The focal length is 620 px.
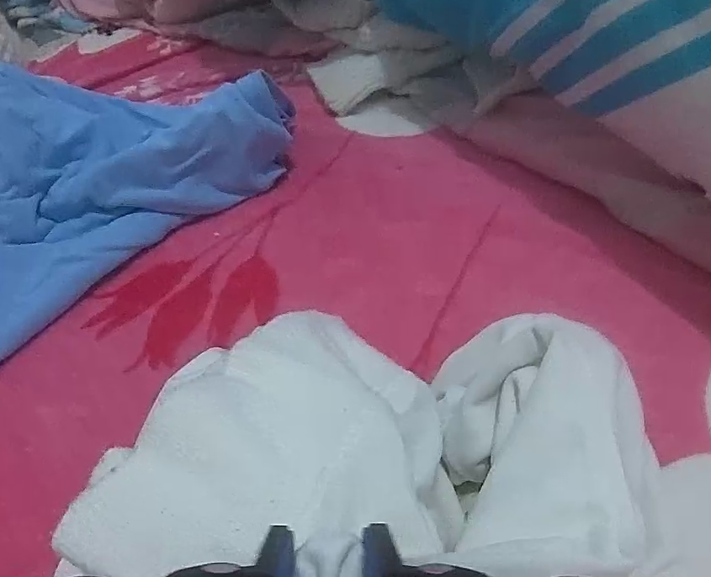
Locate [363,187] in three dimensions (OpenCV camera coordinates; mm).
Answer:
(5, -69, 428)

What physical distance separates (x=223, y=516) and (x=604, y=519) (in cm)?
9.3

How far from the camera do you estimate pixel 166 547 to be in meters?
0.134

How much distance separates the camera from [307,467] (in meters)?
0.147

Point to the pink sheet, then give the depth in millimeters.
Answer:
[502,234], 378 millimeters

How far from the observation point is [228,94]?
0.391 meters

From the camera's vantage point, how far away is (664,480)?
0.846 feet

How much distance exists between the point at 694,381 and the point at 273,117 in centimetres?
30.3

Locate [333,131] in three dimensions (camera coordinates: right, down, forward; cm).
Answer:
(-1.6, -12.4, 48.2)

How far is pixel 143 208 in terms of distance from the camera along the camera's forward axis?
1.330 feet

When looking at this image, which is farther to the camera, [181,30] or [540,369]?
[181,30]

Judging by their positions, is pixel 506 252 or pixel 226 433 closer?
pixel 226 433

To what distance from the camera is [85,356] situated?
351mm

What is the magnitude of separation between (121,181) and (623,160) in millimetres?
321

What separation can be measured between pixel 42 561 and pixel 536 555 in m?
0.243

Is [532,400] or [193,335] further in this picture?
[193,335]

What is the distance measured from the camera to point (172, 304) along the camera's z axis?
37.3 cm

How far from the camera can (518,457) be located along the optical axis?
0.155 metres
